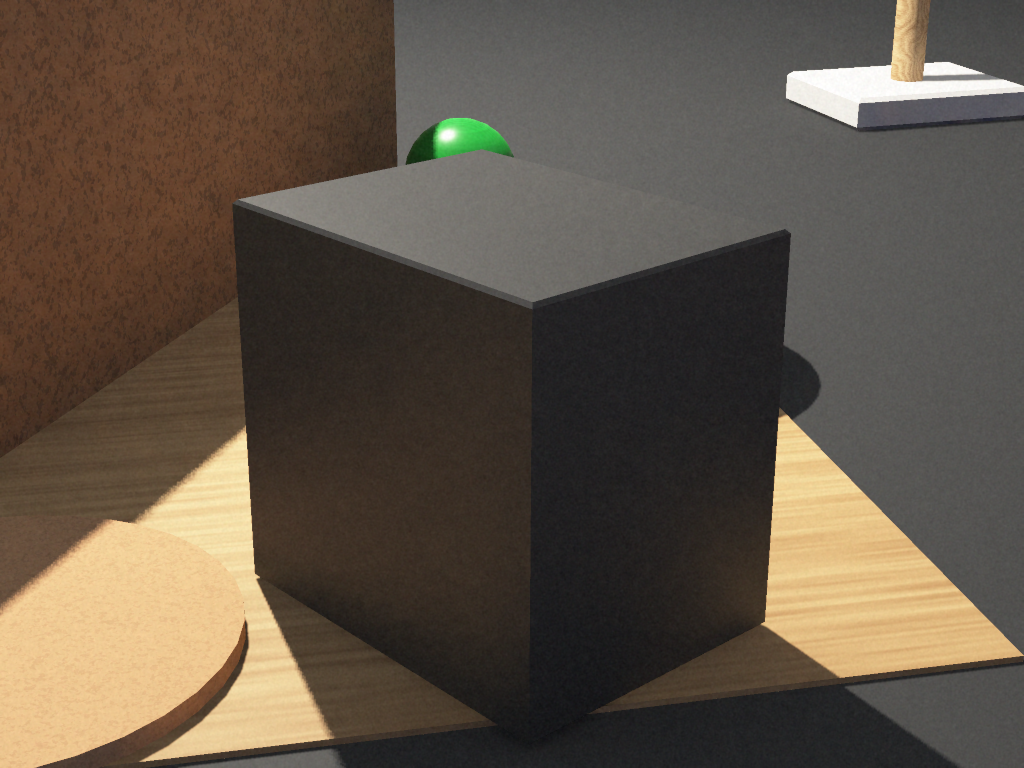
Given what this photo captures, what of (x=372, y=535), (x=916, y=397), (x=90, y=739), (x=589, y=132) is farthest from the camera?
(x=589, y=132)

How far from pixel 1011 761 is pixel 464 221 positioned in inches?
5.31

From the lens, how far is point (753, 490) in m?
0.31

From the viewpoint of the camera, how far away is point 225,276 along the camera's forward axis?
50.5 cm

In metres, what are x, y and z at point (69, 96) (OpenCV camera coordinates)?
(-0.110, -0.072, 0.410)

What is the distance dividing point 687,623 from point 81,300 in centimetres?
19.9

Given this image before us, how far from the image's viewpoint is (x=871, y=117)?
0.74m

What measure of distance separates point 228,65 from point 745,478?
0.25 m

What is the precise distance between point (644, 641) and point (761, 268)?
2.78 inches

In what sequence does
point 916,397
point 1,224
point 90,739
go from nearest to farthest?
point 90,739 < point 1,224 < point 916,397

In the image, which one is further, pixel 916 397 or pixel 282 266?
pixel 916 397

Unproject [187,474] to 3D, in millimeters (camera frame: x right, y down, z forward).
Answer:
(-77, 21, 390)

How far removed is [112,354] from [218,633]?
0.15m

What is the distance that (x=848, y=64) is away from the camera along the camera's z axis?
0.89 meters

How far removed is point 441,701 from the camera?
0.30 meters

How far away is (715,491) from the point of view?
301 mm

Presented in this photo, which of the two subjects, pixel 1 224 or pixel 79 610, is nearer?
pixel 79 610

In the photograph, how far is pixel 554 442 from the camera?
267 millimetres

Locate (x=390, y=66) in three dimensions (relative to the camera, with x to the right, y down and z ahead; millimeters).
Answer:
(-46, -119, 617)

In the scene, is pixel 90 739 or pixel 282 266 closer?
pixel 90 739

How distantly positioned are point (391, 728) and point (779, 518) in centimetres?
11.7

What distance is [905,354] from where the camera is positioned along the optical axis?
0.47 metres

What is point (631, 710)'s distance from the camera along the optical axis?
0.979 feet
